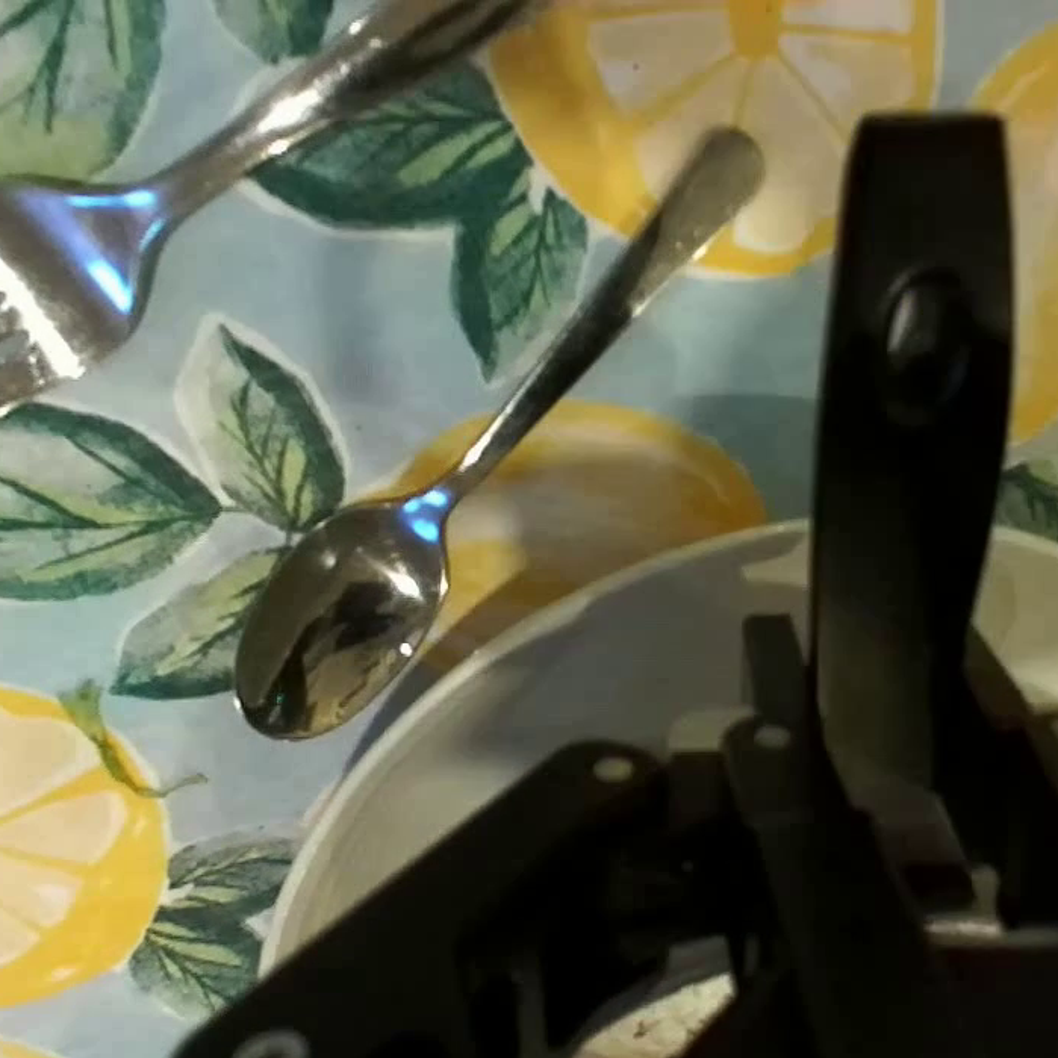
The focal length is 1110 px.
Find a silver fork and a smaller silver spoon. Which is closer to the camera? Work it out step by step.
Silver fork: at (0, 289), depth ~ 17.1 cm
Smaller silver spoon: at (344, 610), depth ~ 19.9 cm
Depths: 17.1 < 19.9
Closer: silver fork
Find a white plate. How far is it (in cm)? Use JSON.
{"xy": [613, 663], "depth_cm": 20.9}
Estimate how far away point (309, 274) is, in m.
0.181
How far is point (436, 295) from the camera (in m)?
0.186
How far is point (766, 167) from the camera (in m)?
0.189
